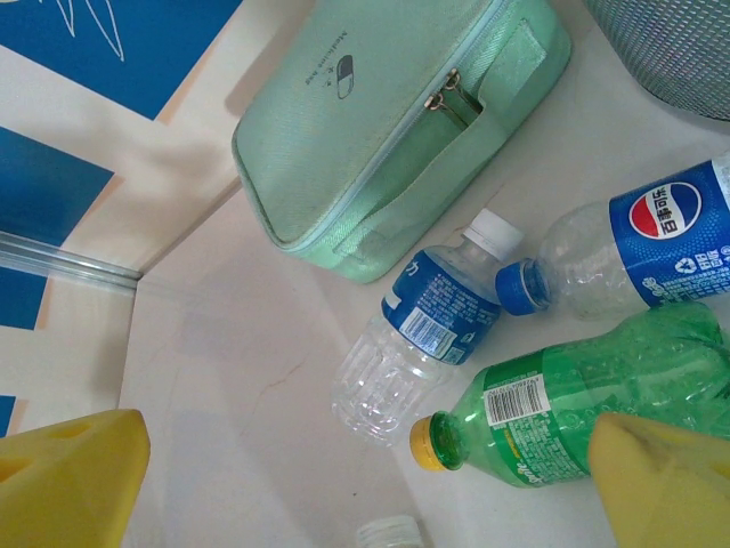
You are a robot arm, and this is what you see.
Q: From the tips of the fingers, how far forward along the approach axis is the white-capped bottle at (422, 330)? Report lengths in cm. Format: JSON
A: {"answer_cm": 14.6}
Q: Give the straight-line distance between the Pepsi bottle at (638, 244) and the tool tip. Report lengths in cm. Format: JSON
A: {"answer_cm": 16.0}
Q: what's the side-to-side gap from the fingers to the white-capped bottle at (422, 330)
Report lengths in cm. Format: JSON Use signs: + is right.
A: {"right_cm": 3.1}
